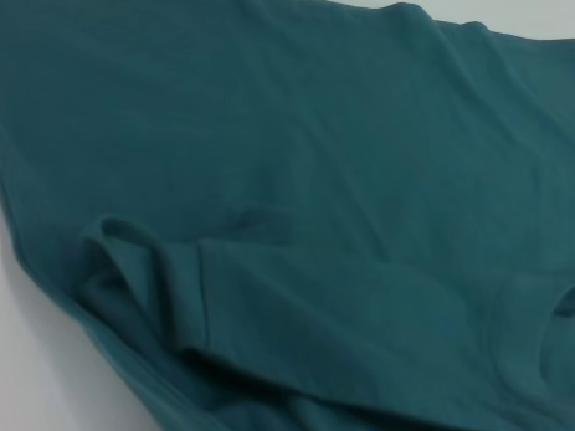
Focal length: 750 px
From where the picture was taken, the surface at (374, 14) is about 0.563 m away.
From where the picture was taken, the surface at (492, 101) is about 0.545 m away.
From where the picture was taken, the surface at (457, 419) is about 0.313 m away.
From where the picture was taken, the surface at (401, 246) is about 0.385 m away.
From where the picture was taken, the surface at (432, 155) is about 0.461 m away.
